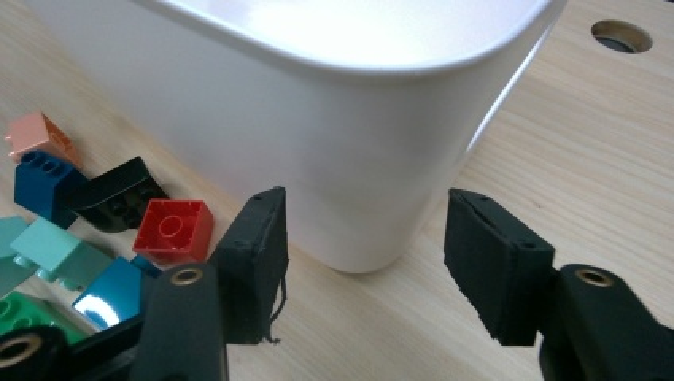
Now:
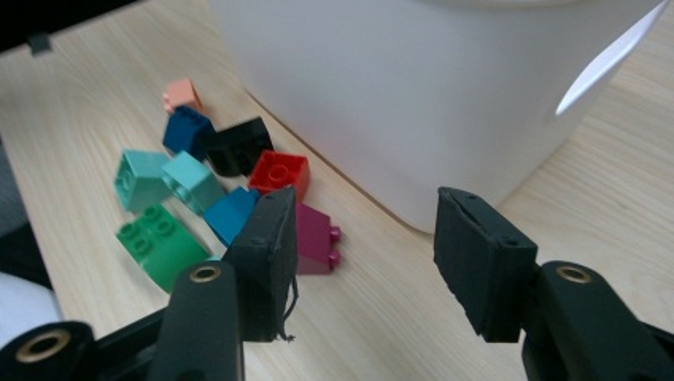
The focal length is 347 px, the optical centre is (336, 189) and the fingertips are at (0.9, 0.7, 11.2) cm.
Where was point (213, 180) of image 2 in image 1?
[87, 249]
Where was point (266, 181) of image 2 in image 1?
[157, 239]
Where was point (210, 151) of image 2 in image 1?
[80, 209]
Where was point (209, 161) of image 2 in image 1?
[82, 219]
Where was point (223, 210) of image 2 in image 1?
[110, 283]
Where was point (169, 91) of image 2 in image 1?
[12, 132]
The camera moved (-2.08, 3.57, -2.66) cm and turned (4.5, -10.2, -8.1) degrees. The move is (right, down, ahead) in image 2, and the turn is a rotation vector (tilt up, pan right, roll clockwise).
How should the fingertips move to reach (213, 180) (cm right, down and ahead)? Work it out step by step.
Same point in image 1: (87, 249)
Lens distortion: small
Without the rotation = (87, 249) rotated by (-4.5, 10.2, 8.1) degrees = (161, 241)
Shift in y = 241 − 180 = 61 px
Pixels from centre = 241 − 189 = 52 px
Depth = (focal length × move down − pixels from centre × move ahead) ÷ shift = (347 × 3.57 − 52 × (-2.66)) ÷ 61 = (1238.79 − (-138.32)) ÷ 61 = 1377.11 ÷ 61 = 22.6 cm
Right of the camera = (x − centre x) × depth ÷ focal length = (213 − 336) × 22.6 ÷ 347 = -8.0 cm
Down from the camera = (y − centre y) × depth ÷ focal length = (180 − 189) × 22.6 ÷ 347 = -0.6 cm
From the fingertips = (right, down, depth) − fingertips = (-8.0, -0.6, 22.6) − (0.9, 0.7, 11.2) = (-8.9, -1.3, 11.4) cm
Would the fingertips close on that exact spot? no
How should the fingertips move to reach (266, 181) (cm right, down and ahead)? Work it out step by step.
Same point in image 1: (157, 239)
Lens distortion: small
Without the rotation = (157, 239) rotated by (-4.5, 10.2, 8.1) degrees = (221, 242)
Shift in y = 242 − 181 = 61 px
Pixels from centre = 242 − 189 = 53 px
Depth = (focal length × move down − pixels from centre × move ahead) ÷ shift = (347 × 3.57 − 53 × (-2.66)) ÷ 61 = (1238.79 − (-140.98)) ÷ 61 = 1379.77 ÷ 61 = 22.6 cm
Right of the camera = (x − centre x) × depth ÷ focal length = (266 − 336) × 22.6 ÷ 347 = -4.6 cm
Down from the camera = (y − centre y) × depth ÷ focal length = (181 − 189) × 22.6 ÷ 347 = -0.5 cm
From the fingertips = (right, down, depth) − fingertips = (-4.6, -0.5, 22.6) − (0.9, 0.7, 11.2) = (-5.5, -1.2, 11.4) cm
Would the fingertips close on that exact spot? no
